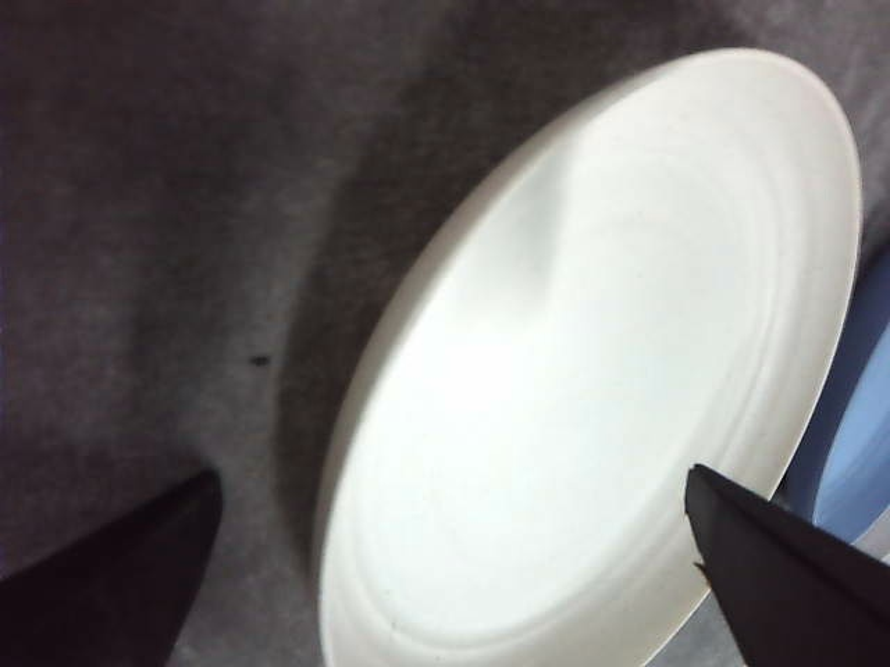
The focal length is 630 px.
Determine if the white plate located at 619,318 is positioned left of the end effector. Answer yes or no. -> no
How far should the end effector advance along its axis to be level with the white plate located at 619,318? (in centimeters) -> 6.2 cm
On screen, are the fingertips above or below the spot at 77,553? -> above
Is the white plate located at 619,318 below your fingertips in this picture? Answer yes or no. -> no
